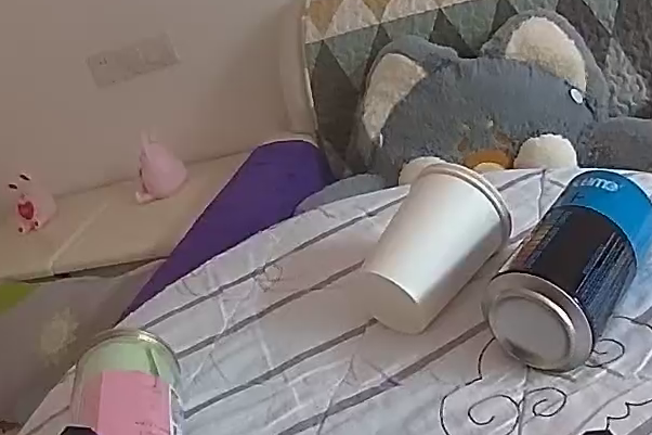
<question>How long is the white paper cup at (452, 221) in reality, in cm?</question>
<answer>11.2</answer>
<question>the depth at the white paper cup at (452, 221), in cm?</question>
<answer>40.6</answer>
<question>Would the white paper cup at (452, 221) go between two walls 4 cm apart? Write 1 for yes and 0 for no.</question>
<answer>0</answer>
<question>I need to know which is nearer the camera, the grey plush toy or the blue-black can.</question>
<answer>blue-black can</answer>
